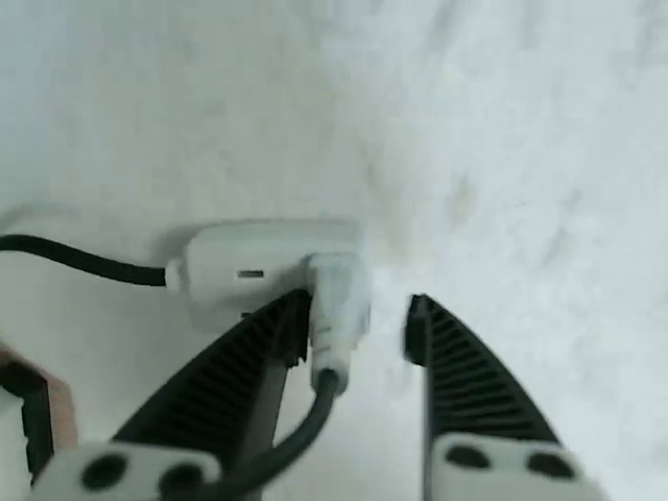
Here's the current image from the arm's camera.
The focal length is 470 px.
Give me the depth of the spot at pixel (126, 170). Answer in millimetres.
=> 137 mm.
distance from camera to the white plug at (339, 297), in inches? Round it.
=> 5 in.
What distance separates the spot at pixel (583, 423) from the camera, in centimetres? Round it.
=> 16 cm.
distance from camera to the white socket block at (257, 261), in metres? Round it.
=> 0.14 m.
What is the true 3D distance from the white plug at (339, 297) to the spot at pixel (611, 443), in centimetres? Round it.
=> 11 cm.
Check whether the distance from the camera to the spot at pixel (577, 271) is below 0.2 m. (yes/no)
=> Yes.
